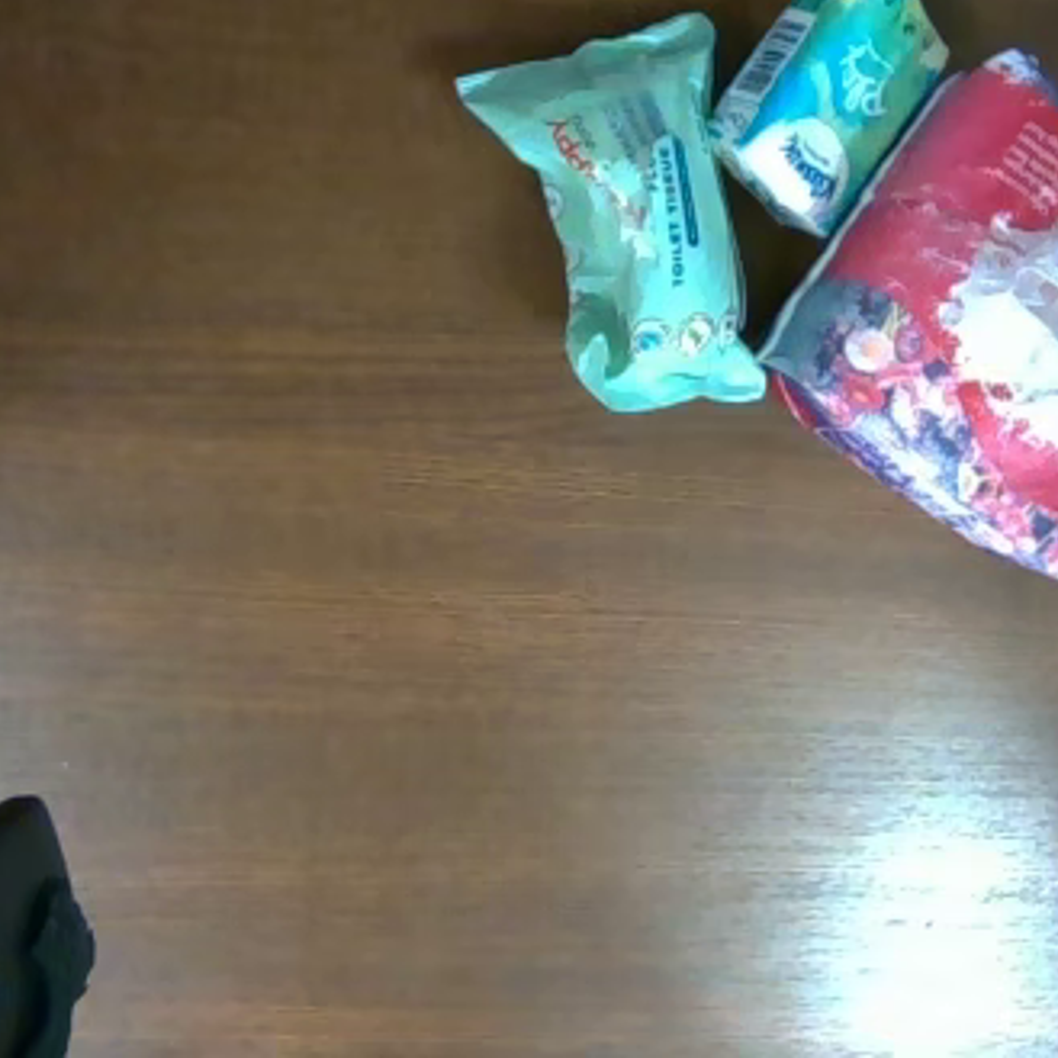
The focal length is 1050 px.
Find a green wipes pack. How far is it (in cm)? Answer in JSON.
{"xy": [596, 114], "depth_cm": 31.3}
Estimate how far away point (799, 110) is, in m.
0.325
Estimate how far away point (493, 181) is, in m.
0.351
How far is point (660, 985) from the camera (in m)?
0.414
